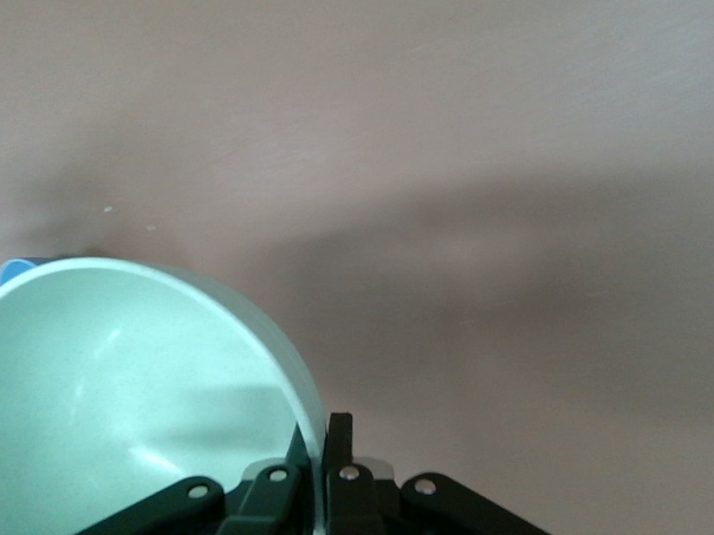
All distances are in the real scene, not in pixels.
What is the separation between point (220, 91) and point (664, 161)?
0.954 feet

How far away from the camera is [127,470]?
0.18m

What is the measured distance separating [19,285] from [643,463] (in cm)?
32.5

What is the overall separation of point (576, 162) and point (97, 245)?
440mm

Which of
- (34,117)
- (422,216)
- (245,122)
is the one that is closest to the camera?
(422,216)

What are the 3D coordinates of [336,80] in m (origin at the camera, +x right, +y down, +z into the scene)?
(-0.013, -0.121, 0.296)

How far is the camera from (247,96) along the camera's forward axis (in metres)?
0.33

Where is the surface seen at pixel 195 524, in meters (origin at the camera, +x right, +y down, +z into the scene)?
(-0.037, 0.059, 0.102)

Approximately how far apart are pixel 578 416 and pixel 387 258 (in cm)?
15.7

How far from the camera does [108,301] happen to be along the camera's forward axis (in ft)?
0.53

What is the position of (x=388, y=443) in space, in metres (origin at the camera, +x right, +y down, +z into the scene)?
(0.025, 0.139, 0.359)

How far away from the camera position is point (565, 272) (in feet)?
0.87

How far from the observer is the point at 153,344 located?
6.78 inches

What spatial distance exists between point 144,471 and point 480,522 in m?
0.14

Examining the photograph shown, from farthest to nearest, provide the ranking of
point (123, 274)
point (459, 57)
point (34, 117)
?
point (34, 117) > point (459, 57) > point (123, 274)

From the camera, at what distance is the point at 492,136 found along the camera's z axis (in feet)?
0.86

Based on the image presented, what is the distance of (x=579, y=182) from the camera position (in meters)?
0.25

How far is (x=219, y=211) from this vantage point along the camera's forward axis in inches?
14.74

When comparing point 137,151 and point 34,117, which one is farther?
point 34,117

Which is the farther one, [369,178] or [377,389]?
[377,389]

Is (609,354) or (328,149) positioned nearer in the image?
(609,354)

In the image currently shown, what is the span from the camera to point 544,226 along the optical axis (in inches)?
10.36

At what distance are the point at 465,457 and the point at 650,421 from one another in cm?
12.4
